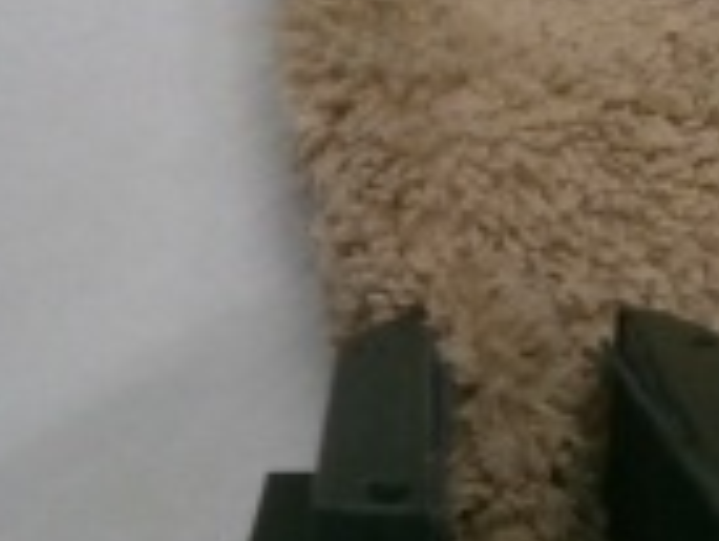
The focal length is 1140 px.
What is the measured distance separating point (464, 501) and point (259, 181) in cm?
5.0

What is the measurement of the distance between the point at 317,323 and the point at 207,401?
0.014 metres

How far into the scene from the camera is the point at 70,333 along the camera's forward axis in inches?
4.65

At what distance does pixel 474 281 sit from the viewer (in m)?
0.102

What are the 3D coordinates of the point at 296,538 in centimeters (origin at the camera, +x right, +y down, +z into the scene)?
(-0.4, 1.8, 7.7)

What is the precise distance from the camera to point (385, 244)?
0.340 feet

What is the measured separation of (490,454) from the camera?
0.095 meters

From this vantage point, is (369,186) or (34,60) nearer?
(369,186)

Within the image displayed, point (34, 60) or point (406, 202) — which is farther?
point (34, 60)

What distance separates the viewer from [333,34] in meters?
0.118

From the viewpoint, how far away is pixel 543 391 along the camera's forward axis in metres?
0.098

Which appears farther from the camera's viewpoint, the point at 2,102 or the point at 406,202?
the point at 2,102

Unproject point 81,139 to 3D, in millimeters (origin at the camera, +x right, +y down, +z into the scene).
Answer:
(-31, -14, 129)

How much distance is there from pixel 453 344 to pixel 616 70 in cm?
3.9

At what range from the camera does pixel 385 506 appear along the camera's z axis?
0.071m

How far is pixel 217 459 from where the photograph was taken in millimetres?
114

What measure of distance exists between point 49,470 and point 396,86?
5.1 cm

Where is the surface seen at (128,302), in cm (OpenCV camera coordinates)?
(-2.4, 0.3, 12.1)

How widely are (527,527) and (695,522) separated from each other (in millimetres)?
21

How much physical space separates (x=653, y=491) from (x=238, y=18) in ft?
0.269

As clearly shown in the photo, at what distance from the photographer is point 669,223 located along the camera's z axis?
110mm
